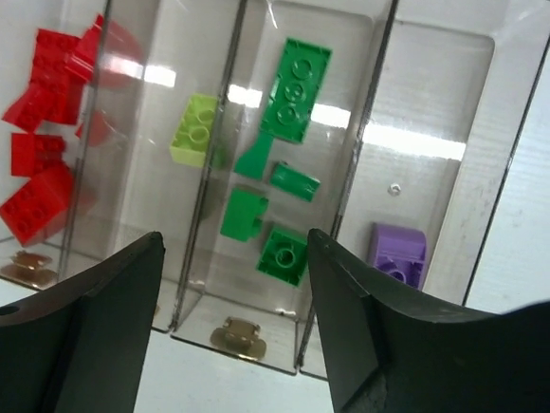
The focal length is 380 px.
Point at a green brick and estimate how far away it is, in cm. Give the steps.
Location: (304, 62)
Endpoints: (279, 138), (310, 44)
Size in the image = √((310 - 279)² + (138 - 44)²) = 99 px
Physical size ≈ 6.4 cm
Depth = focal length · physical size / size in the image = 380 · 6.4 / 99 = 24.6 cm
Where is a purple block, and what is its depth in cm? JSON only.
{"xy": [396, 250], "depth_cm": 24.2}
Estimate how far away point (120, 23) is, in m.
0.23
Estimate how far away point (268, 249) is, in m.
0.25
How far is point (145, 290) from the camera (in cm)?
12.6
